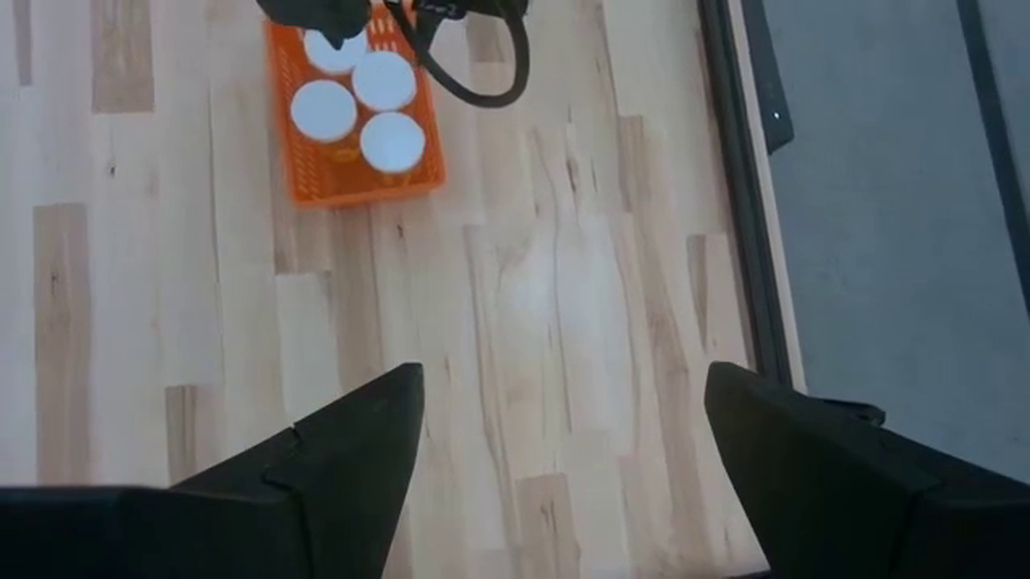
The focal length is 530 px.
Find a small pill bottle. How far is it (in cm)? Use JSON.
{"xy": [383, 82], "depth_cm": 38.1}
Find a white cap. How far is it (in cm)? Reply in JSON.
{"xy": [391, 134], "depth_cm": 37.7}
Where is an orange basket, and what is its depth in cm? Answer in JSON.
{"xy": [330, 179], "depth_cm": 43.5}
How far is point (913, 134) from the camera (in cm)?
147.9
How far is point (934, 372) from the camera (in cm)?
139.6
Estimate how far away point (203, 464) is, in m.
0.40
